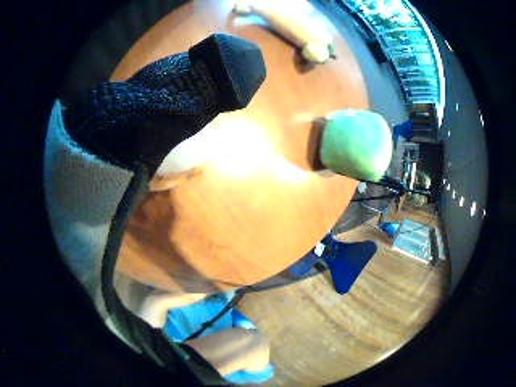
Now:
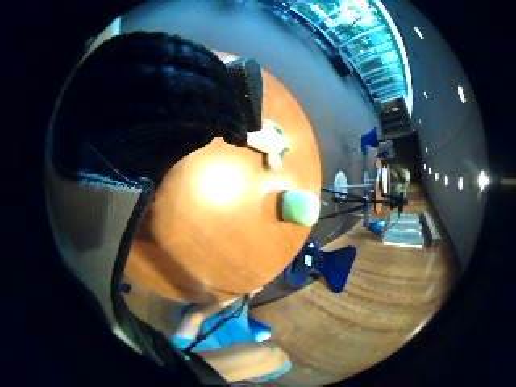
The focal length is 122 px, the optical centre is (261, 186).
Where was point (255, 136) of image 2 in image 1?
[295, 15]
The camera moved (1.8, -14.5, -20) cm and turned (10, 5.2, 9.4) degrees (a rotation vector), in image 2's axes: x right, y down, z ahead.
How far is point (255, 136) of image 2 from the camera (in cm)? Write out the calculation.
Match in image 1: (295, 15)
Lens distortion: too large to triangulate
Depth ≈ 31.6 cm
